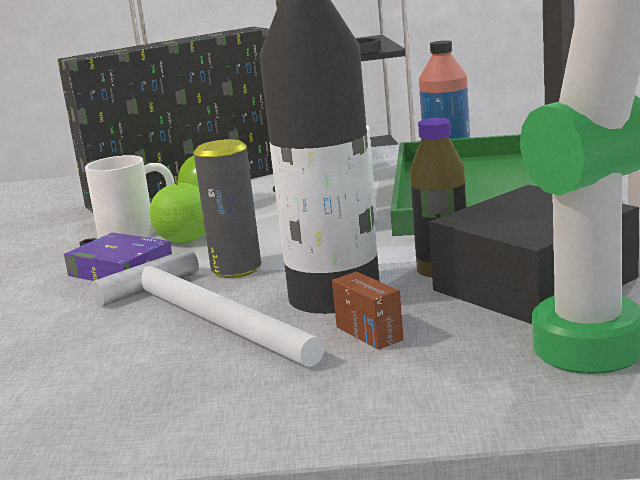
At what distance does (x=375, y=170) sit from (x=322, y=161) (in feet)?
1.618

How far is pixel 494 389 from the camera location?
72.0cm

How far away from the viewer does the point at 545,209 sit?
883 millimetres

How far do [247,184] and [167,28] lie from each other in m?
3.436

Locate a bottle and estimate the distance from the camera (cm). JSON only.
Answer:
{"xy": [445, 90], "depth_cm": 131.1}

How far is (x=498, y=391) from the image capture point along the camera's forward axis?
0.717 m

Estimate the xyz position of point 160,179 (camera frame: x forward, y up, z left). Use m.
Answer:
(1.277, 0.080, 0.210)

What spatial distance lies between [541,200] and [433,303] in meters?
0.144

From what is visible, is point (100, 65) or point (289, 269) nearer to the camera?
point (289, 269)

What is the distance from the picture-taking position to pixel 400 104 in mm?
4486

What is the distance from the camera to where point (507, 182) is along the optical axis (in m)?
1.198

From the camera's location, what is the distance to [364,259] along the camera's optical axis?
2.879 ft

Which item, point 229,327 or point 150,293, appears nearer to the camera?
point 229,327

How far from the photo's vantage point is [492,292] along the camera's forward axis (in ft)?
2.771

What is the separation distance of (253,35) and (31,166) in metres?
3.292

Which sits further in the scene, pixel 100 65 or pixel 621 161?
pixel 100 65

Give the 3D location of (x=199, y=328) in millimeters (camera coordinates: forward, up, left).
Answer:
(879, -80, 109)

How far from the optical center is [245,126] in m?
1.317

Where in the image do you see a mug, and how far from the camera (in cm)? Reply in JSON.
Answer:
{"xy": [122, 194], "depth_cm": 111.4}
